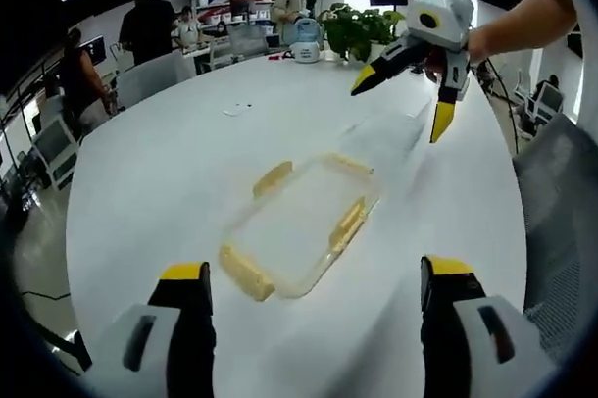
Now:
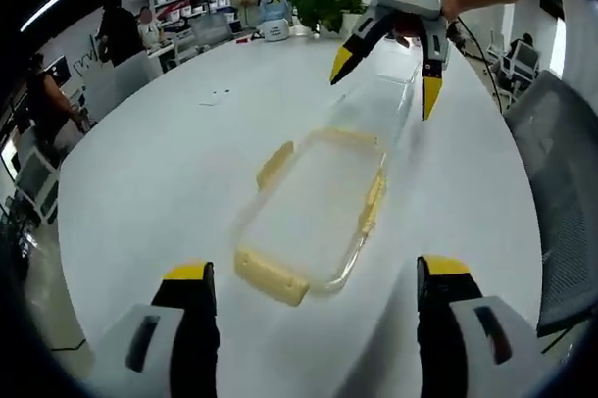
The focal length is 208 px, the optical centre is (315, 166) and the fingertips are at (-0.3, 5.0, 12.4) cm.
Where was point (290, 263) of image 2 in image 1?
[265, 264]
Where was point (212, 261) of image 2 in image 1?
[207, 260]
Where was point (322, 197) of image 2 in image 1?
[307, 214]
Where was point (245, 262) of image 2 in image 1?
[227, 254]
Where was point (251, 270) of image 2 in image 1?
[230, 262]
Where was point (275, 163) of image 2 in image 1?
[273, 177]
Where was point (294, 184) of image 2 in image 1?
[287, 199]
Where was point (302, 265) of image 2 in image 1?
[275, 268]
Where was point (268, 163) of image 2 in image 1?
[265, 176]
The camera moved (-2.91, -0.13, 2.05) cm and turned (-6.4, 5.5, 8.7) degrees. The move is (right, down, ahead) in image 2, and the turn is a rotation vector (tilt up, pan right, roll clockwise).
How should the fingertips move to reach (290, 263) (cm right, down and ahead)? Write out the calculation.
Match in image 1: (265, 264)
Lens distortion: small
With the camera's turn undone = (265, 264) rotated by (6.4, -5.5, -8.7) degrees = (260, 247)
Shift in x = 260 − 290 = -30 px
Pixels from centre = 260 − 315 = -55 px
Depth = (focal length × move right − pixels from centre × move ahead) ÷ shift = (208 × (-2.91) − (-55) × 2.05) ÷ (-30) = (-605.28 − (-112.75)) ÷ (-30) = -492.53 ÷ (-30) = 16.4 cm
Right of the camera ≈ -2.2 cm
Down from the camera ≈ 8.3 cm
Offset = (right, down, depth) − fingertips = (-2.2, 8.3, 16.4) − (-0.3, 5.0, 12.4) = (-1.9, 3.3, 4.0) cm
Would closing now pinch that exact spot? no
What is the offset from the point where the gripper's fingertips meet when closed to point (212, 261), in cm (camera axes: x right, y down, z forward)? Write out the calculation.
Match in image 1: (207, 260)
Lens distortion: too large to triangulate
Estimated depth ≈ 15.8 cm
Right of the camera ≈ -9.5 cm
Down from the camera ≈ 8.7 cm
Offset = (right, down, depth) − fingertips = (-9.5, 8.7, 15.8) − (-0.3, 5.0, 12.4) = (-9.2, 3.7, 3.4) cm
Would closing now pinch that exact spot? no
